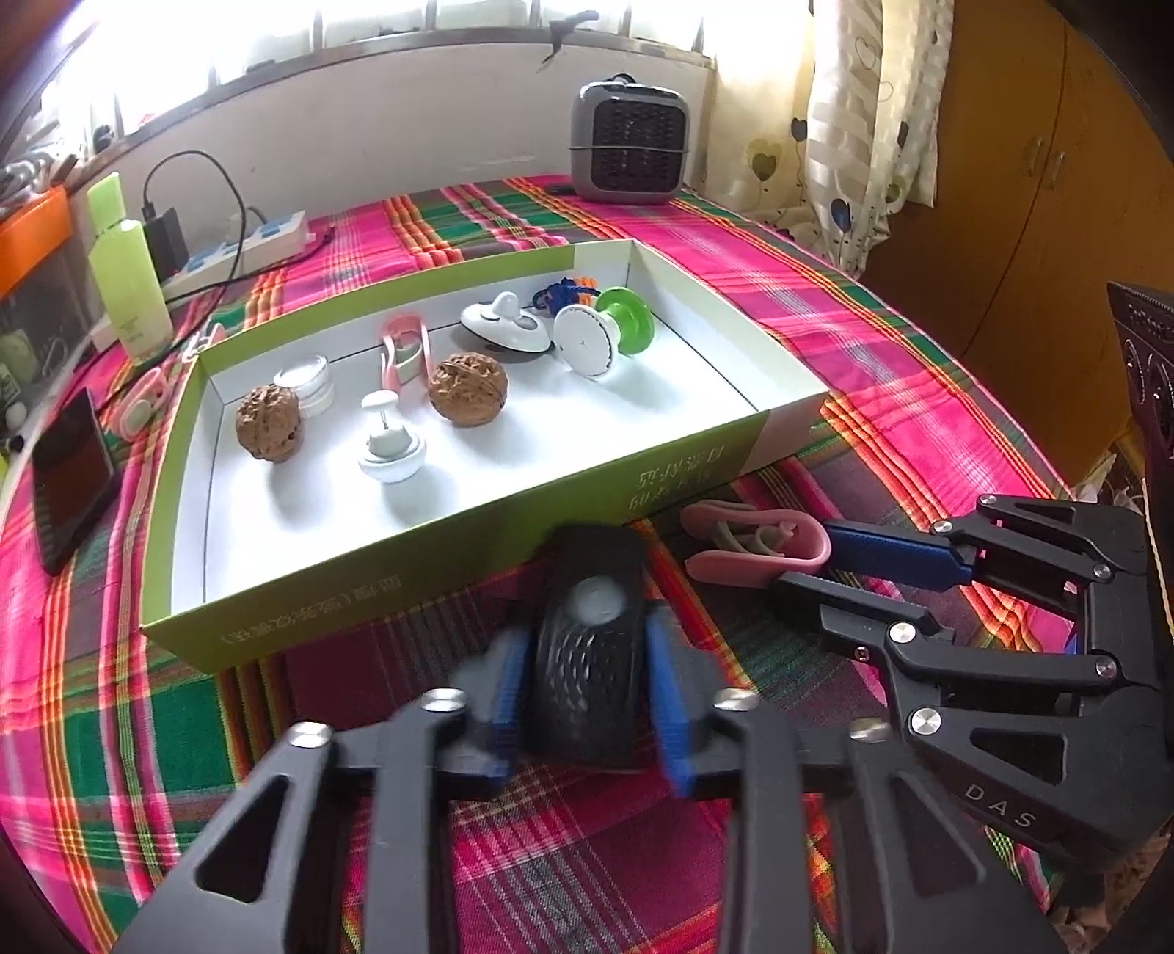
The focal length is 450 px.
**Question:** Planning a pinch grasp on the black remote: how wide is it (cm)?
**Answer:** 2.6 cm

